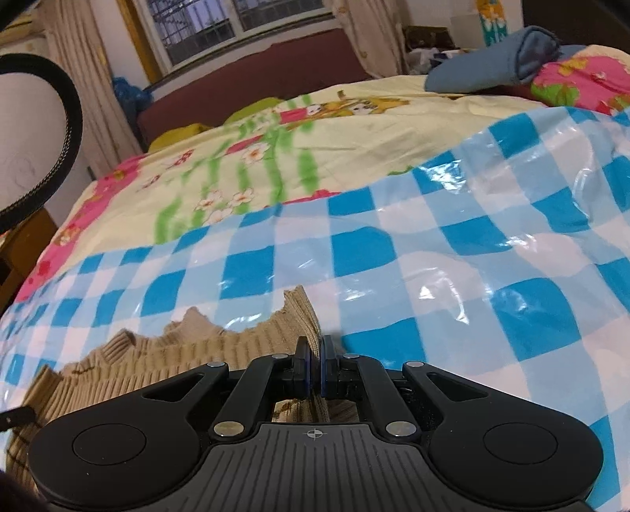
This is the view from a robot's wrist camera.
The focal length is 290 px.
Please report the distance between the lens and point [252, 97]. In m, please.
1.619

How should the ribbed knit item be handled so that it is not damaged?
It should be gripped gently and lifted slowly so that the knit does not stretch or snag.

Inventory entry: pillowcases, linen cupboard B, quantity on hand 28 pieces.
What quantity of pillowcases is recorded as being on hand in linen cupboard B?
The recorded quantity on hand is 28 pieces.

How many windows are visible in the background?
There is one window visible in the background.

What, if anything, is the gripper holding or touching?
The gripper is pinching a piece of ribbed tan knit fabric between its fingers.

